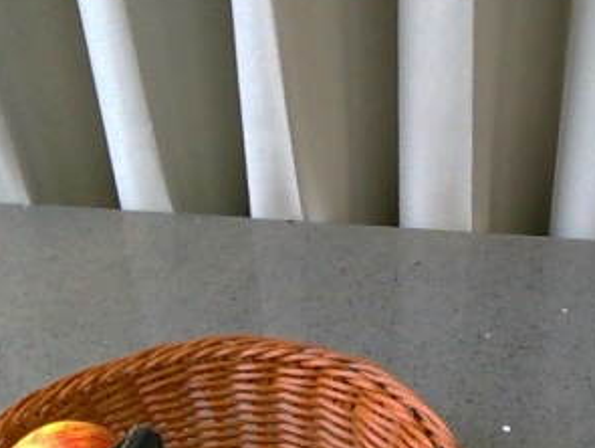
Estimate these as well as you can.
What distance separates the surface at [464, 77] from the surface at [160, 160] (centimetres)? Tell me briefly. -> The real-world distance between the surface at [464, 77] and the surface at [160, 160] is approximately 26.1 cm.
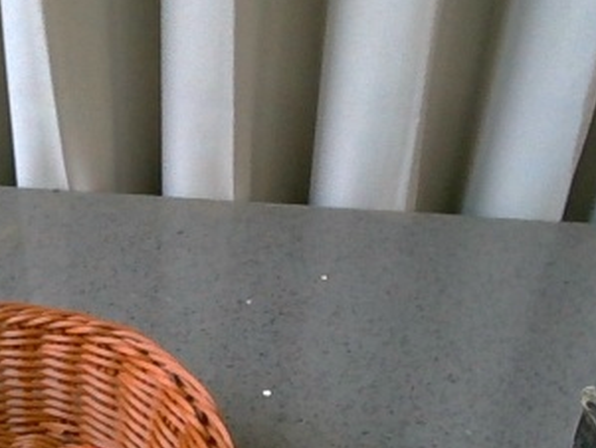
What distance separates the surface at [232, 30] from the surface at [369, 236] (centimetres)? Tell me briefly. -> The real-world distance between the surface at [232, 30] and the surface at [369, 236] is approximately 19.5 cm.
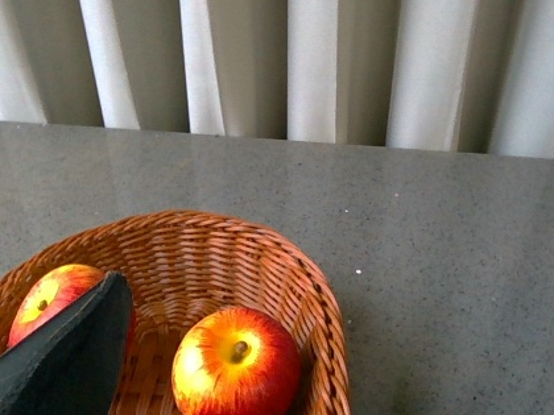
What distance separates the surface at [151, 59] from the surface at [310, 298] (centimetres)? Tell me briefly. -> The real-world distance between the surface at [151, 59] and the surface at [310, 298] is approximately 43.1 cm.
